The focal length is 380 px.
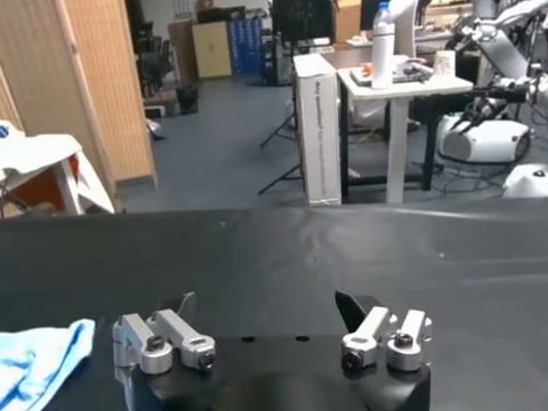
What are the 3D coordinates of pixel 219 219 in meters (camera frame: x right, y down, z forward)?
(-0.082, 0.022, 0.559)

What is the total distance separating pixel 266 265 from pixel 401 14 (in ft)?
6.888

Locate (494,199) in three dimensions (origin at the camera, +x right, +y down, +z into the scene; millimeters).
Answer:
(307, -8, 543)

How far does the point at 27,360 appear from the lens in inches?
13.04

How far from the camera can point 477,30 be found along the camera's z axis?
7.420 ft

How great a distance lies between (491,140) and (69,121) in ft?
8.615

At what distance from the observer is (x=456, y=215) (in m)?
0.514

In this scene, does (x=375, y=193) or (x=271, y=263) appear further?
(x=375, y=193)

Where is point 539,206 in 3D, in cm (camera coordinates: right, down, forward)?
(35.1, 0.1, 51.8)

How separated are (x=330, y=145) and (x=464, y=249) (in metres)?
0.830

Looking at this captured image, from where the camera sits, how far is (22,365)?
1.078 feet

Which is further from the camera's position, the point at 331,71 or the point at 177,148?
the point at 177,148

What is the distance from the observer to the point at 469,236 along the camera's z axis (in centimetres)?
46.9

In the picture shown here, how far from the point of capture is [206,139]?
12.507 feet

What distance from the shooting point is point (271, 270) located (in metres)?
0.442

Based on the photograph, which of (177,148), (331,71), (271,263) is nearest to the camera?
(271,263)

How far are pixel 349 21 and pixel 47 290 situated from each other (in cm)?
416.9

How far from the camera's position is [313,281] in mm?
417

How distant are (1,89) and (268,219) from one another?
2.295 metres

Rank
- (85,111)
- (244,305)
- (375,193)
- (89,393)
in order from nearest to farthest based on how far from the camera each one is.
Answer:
(89,393) → (244,305) → (85,111) → (375,193)

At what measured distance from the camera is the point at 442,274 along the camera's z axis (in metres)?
0.411

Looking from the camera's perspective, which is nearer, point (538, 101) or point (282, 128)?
point (538, 101)

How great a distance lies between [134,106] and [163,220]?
7.274ft
